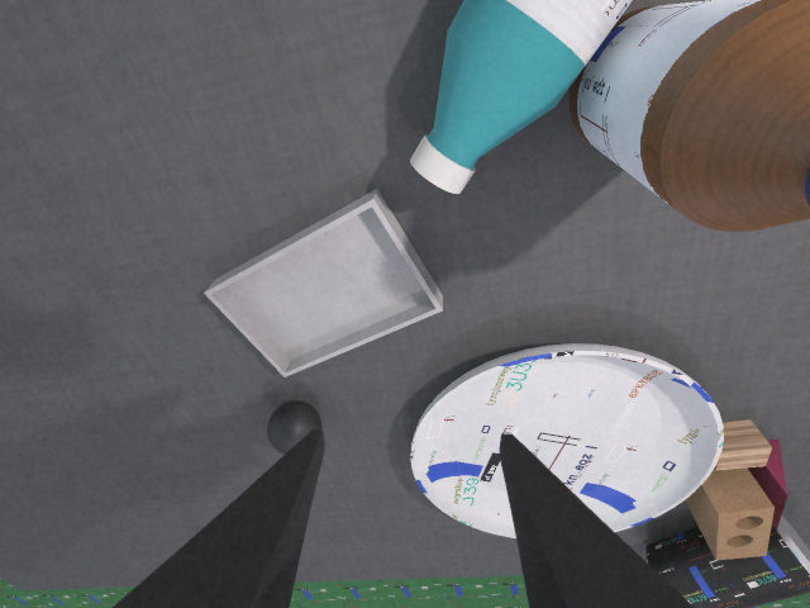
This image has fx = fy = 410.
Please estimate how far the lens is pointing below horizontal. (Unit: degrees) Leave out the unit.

56

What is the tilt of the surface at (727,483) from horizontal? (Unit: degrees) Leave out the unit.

90

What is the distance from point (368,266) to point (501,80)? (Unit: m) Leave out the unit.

0.139

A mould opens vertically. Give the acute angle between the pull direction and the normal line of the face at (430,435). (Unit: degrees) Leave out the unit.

29

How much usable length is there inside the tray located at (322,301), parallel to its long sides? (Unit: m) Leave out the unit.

0.125

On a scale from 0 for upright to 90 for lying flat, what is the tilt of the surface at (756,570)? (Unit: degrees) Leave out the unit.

40

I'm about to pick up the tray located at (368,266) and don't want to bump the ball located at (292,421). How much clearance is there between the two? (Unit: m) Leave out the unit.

0.030

